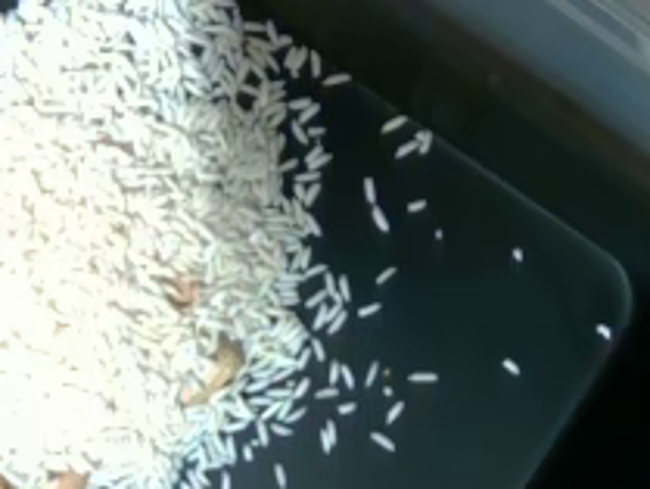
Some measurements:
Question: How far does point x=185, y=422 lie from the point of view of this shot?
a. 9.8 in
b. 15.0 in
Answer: a

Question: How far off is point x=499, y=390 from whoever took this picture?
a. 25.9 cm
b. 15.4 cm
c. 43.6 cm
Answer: a

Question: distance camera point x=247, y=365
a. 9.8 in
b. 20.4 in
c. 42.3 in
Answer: a

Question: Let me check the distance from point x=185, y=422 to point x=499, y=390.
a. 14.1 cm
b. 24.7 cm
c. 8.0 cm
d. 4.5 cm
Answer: c

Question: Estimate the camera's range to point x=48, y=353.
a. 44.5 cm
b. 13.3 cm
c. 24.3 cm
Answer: c

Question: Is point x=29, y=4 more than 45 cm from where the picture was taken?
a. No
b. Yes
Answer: a

